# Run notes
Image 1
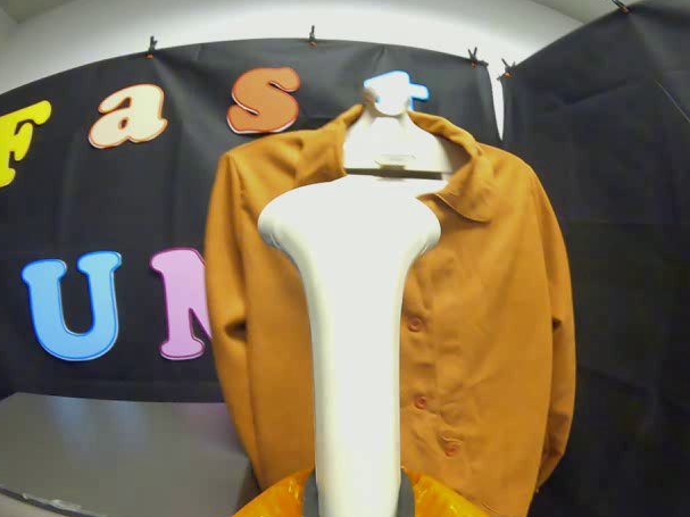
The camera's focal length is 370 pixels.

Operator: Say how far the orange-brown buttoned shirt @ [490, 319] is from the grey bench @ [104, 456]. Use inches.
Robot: 20.3in
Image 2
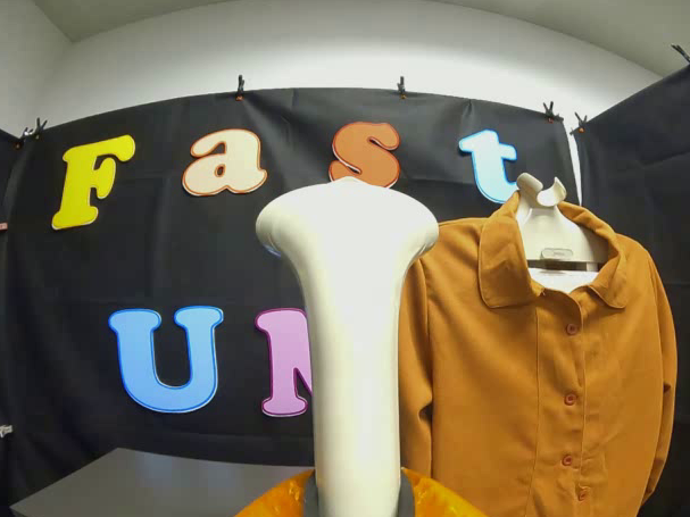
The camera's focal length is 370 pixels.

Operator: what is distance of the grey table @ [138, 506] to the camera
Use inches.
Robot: 13.3in
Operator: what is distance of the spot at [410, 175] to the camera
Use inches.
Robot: 41.8in
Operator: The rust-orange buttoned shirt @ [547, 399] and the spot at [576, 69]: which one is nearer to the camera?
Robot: the rust-orange buttoned shirt @ [547, 399]
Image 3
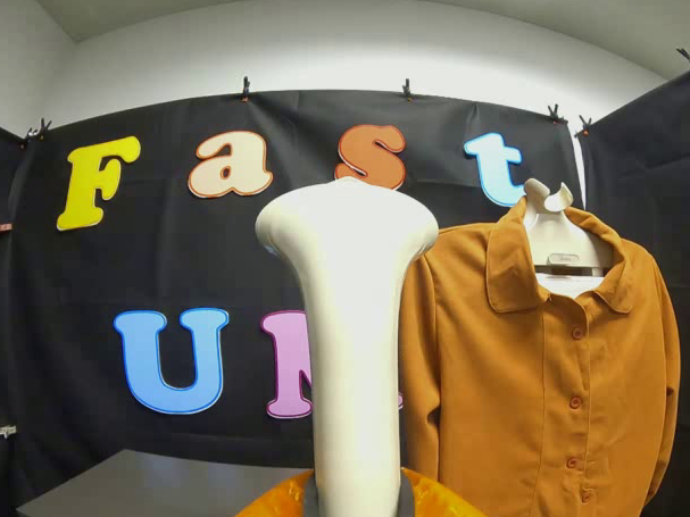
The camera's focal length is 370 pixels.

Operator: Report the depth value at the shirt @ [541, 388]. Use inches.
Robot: 15.0in
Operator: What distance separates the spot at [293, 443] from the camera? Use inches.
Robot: 33.9in
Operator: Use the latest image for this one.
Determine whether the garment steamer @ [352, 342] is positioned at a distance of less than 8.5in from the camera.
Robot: yes
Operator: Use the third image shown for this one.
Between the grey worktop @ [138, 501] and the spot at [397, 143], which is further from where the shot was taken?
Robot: the spot at [397, 143]
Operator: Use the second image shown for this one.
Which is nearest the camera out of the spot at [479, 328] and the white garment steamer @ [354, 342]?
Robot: the white garment steamer @ [354, 342]
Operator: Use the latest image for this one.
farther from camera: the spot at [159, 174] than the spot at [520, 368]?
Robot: yes
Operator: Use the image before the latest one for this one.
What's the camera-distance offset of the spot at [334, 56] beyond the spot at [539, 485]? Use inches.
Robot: 32.3in
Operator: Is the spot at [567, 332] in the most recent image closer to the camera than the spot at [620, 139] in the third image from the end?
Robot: yes
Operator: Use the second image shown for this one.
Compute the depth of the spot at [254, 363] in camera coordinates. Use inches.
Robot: 35.4in
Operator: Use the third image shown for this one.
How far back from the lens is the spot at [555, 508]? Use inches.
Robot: 12.8in
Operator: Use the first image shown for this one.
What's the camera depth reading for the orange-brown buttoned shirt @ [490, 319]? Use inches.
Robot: 16.3in
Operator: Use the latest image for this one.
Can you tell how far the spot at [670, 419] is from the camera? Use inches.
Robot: 14.6in
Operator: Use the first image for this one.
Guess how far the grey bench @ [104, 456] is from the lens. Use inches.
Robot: 12.5in
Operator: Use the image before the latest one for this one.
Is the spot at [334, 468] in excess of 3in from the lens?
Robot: yes
